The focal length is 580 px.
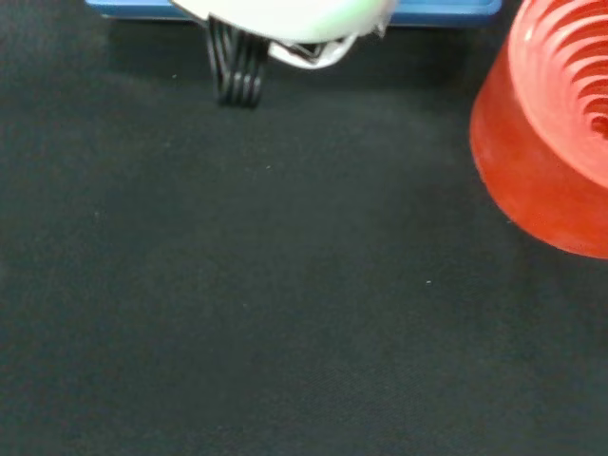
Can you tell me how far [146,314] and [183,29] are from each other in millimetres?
120

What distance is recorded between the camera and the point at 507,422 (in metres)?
0.20

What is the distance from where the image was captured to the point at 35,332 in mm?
204

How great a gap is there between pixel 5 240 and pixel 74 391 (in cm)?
6.2

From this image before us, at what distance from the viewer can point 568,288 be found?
212 mm

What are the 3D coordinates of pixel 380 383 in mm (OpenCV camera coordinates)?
(25, 53, 201)

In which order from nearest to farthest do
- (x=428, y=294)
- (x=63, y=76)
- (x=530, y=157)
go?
(x=530, y=157) → (x=428, y=294) → (x=63, y=76)

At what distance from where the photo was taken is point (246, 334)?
0.20 m

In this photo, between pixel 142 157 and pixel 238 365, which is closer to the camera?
pixel 238 365

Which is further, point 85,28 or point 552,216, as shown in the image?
point 85,28

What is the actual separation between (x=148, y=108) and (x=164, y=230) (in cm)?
5.2

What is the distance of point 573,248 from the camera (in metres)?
0.21

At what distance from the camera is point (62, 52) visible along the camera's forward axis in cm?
23.9

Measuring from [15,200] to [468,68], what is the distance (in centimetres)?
18.5

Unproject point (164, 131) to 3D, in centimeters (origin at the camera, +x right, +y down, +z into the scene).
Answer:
(-5.6, -3.8, 22.9)

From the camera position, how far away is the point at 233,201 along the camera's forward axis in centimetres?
22.1

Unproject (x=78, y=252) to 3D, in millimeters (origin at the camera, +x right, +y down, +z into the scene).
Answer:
(-83, 9, 213)

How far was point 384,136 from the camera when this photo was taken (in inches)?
9.08

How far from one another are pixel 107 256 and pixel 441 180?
12.9cm

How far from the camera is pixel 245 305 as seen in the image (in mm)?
208

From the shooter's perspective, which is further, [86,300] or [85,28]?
[85,28]

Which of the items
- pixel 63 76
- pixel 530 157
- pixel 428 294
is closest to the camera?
pixel 530 157

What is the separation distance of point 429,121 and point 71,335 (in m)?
0.16
